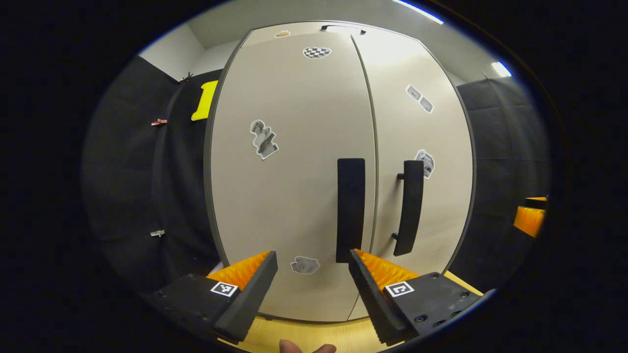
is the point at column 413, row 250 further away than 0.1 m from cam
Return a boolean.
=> True
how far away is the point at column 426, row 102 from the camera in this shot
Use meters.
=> 0.187 m
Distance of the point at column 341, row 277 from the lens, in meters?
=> 0.218 m
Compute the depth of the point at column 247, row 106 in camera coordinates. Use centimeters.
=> 20.9 cm
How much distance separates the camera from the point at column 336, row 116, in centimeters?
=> 20.1 cm
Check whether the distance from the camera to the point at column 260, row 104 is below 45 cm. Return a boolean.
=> True
